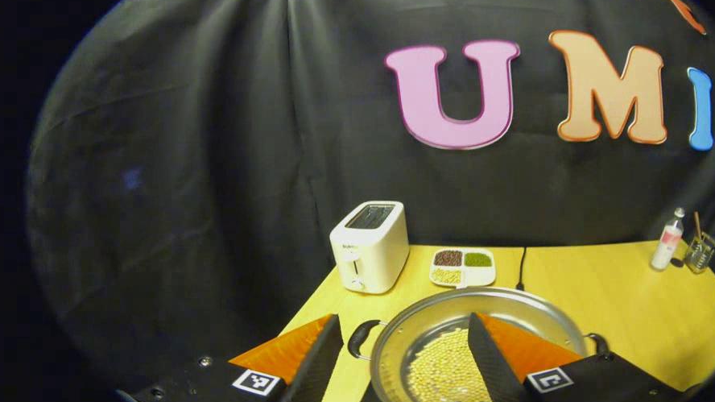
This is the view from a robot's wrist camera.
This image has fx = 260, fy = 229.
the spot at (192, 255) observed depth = 19 inches
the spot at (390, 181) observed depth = 26 inches
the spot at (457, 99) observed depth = 20 inches
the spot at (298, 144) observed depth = 28 inches
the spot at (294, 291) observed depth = 29 inches
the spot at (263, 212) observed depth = 26 inches
